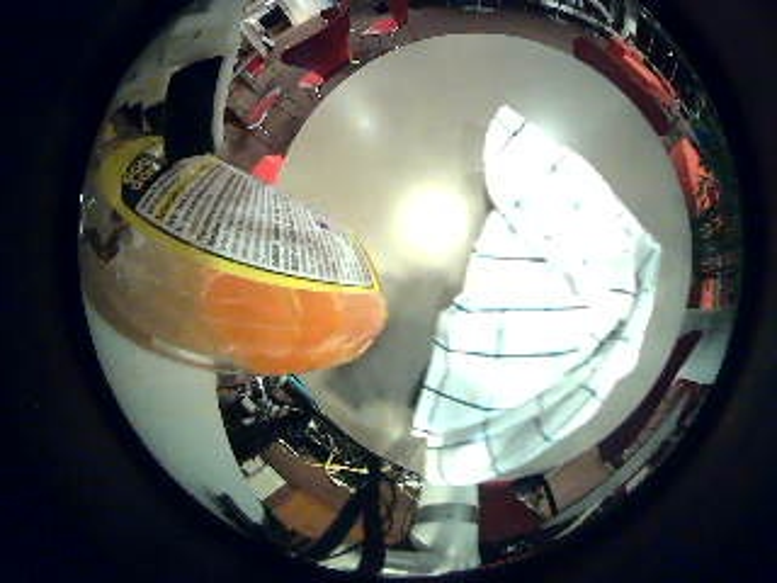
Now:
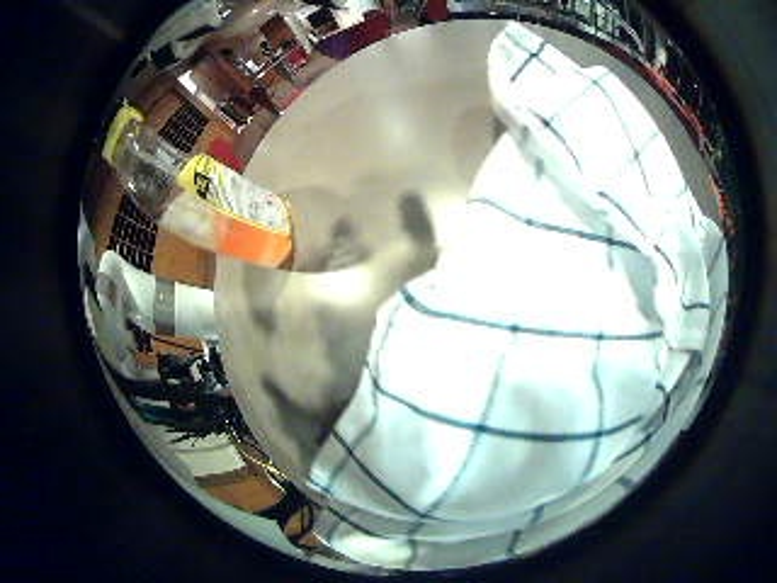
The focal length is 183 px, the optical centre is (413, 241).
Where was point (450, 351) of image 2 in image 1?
[478, 324]
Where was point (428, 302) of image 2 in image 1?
[466, 306]
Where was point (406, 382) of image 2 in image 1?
[462, 343]
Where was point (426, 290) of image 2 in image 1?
[464, 301]
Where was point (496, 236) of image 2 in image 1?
[491, 270]
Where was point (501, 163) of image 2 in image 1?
[491, 230]
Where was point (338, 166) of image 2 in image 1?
[380, 224]
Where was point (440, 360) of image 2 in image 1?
[475, 329]
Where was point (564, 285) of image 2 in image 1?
[524, 287]
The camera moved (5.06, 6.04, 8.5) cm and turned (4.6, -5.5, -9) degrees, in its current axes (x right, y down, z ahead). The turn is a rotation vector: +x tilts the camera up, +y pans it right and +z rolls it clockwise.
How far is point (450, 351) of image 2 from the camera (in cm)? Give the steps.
Same point in image 1: (478, 324)
Lens distortion: too large to triangulate
Depth by eye ≈ 7.1 cm
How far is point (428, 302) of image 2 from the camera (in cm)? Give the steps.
Same point in image 1: (466, 306)
Lens distortion: small
Corrected for the turn = (466, 306) rotated by (-4.6, 5.5, 9) degrees = (475, 335)
Disparity in x = 475 − 428 = 47 px
Pixels from centre = 475 − 413 = 62 px
Depth = (focal length × move right − pixels from centre × move ahead) ÷ disparity = (183 × 5.06 − 62 × 8.5) ÷ 47 = (925.98 − 527) ÷ 47 = 398.98 ÷ 47 = 8.5 cm
